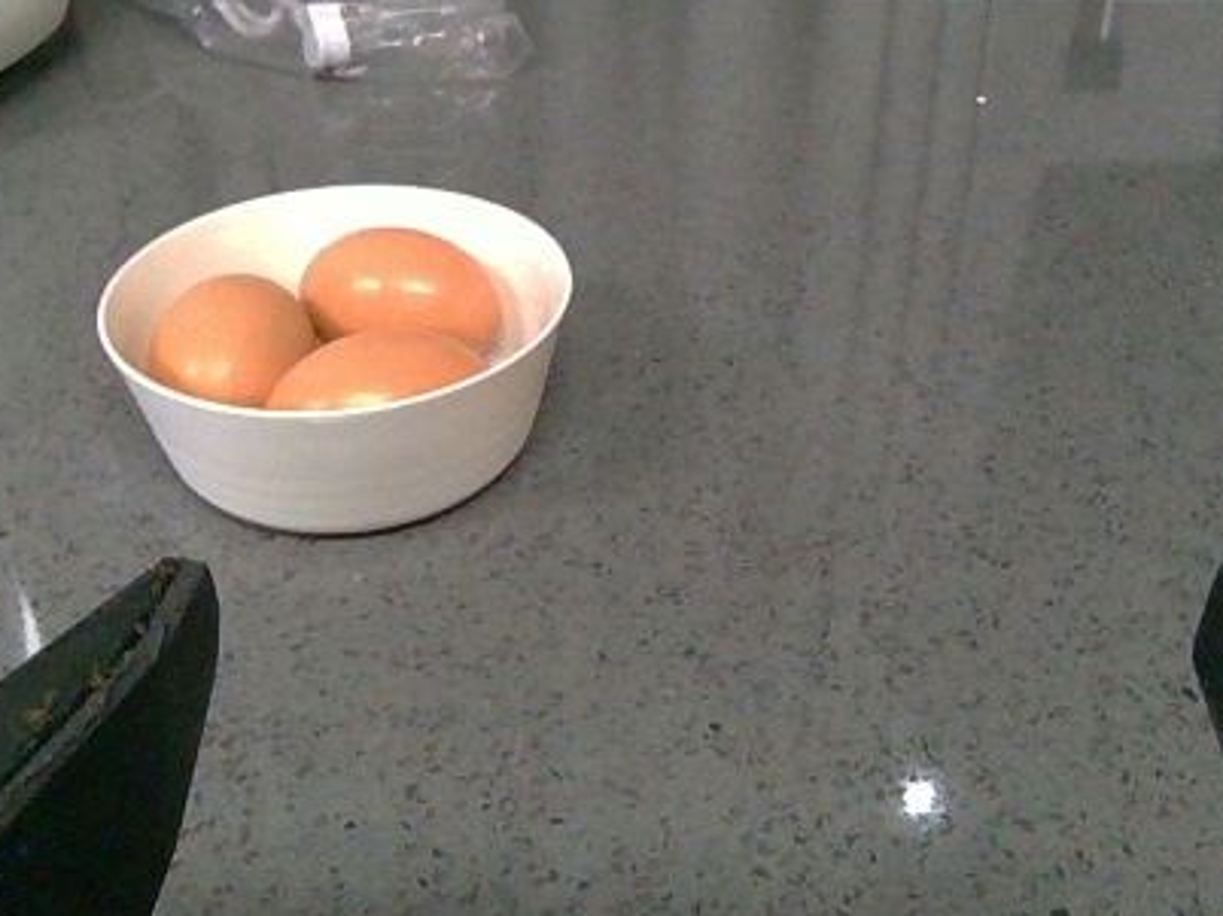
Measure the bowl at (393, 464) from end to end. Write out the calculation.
True size ≈ 10.4 cm
Edge pixels: (111, 359), (549, 359)
Size in pixels = 549 - 111 = 438 px
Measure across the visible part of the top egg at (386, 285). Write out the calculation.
True size ≈ 5.4 cm
Edge pixels: (302, 278), (496, 294)
Size in pixels = sqrt((496 - 302)^2 + (294 - 278)^2) = 195 px
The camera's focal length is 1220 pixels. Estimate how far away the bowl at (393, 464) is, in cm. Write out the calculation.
Depth = focal length * true size / size in pixels = 1220 * 10.4 / 438 = 29.0 cm
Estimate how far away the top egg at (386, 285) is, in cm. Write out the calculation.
Depth = focal length * true size / size in pixels = 1220 * 5.4 / 195 = 33.8 cm
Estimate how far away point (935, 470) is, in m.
0.320
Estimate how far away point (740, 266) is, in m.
0.419
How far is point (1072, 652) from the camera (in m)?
0.264
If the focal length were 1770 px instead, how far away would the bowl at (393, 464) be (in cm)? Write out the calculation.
Depth = focal length * true size / size in pixels = 1770 * 10.4 / 438 = 42.0 cm
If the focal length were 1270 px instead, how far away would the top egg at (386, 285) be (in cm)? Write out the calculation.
Depth = focal length * true size / size in pixels = 1270 * 5.4 / 195 = 35.2 cm
